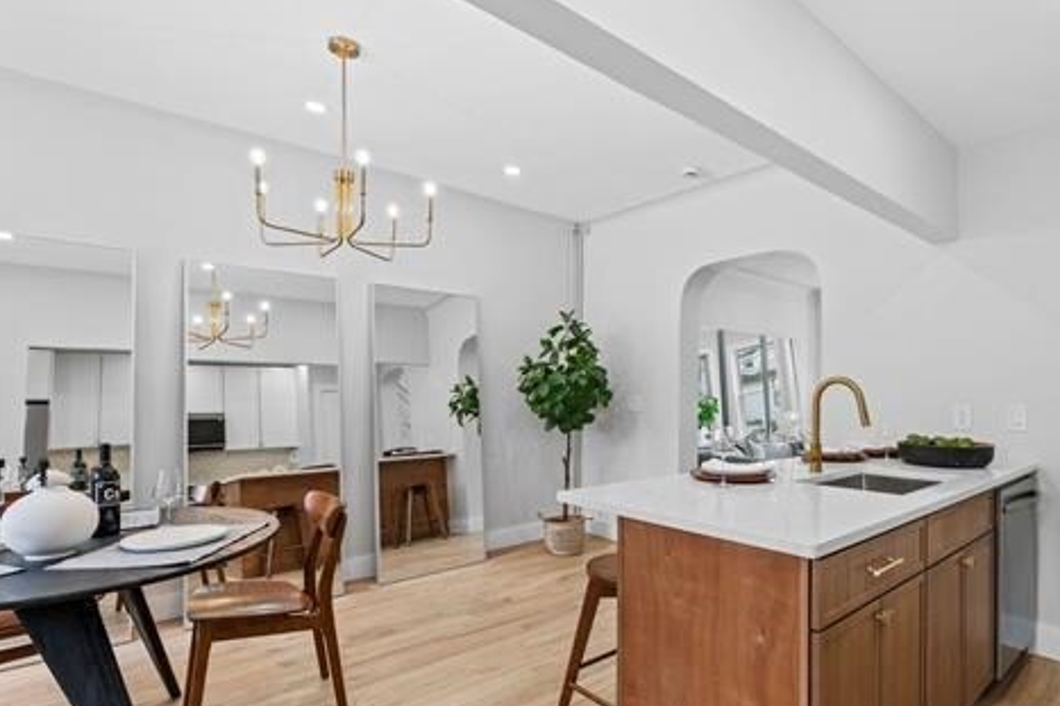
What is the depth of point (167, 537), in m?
2.094
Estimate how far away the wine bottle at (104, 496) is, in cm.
225.6
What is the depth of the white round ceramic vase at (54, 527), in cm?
192.2
